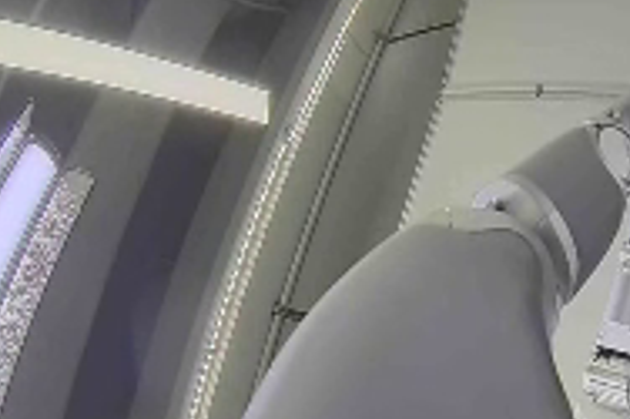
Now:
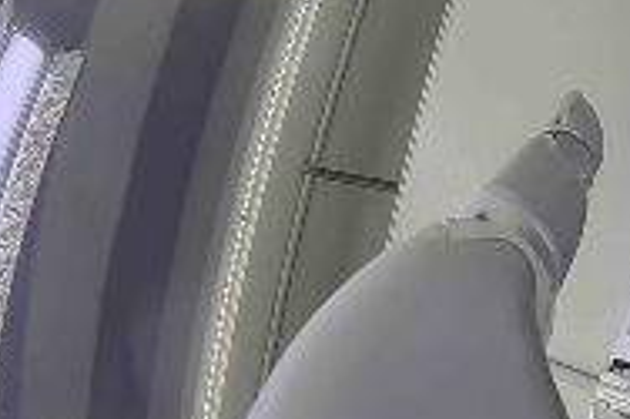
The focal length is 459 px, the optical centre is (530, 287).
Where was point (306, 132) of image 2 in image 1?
[277, 274]
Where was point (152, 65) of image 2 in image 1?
[132, 191]
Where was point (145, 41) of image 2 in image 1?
[127, 167]
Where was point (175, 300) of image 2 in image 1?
out of view
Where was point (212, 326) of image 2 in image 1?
out of view
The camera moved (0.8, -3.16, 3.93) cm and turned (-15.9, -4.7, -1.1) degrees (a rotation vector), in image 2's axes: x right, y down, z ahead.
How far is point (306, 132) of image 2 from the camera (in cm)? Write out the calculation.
Match in image 1: (277, 274)
Lens distortion: too large to triangulate
Depth by eye: about 151.2 cm
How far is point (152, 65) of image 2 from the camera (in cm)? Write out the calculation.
Match in image 1: (132, 191)
Lens distortion: too large to triangulate
Depth by eye: about 124.7 cm
